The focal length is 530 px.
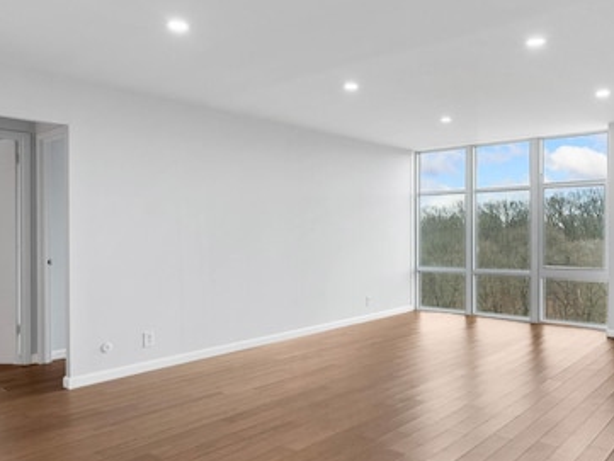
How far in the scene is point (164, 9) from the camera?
3.37m

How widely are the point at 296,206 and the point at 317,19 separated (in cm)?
352

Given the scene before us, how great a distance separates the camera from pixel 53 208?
5908mm

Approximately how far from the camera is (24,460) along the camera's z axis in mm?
3257

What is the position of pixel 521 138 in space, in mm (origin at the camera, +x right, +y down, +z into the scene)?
(3057, -1305, 7183)

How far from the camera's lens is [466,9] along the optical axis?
311cm

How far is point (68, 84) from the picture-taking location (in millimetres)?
4894

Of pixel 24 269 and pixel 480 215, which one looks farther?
pixel 480 215

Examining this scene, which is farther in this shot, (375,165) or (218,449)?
(375,165)

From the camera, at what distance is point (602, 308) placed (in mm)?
6548

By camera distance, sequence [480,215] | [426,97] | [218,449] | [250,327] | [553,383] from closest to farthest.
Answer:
[218,449], [553,383], [426,97], [250,327], [480,215]

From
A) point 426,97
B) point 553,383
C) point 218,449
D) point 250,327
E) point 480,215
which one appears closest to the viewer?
point 218,449

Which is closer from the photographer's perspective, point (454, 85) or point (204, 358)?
point (454, 85)

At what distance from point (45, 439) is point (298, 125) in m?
4.41

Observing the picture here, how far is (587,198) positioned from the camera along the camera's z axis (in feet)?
22.2

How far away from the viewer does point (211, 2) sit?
10.6 ft

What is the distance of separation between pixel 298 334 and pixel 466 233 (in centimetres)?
325

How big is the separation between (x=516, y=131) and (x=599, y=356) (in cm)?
310

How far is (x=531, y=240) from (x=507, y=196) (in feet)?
2.61

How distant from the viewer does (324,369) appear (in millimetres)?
5038

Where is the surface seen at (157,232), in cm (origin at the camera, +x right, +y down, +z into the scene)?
(-142, 3, 541)

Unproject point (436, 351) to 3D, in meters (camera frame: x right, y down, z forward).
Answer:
(1.44, 1.34, 5.64)

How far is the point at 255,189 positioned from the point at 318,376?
96.3 inches
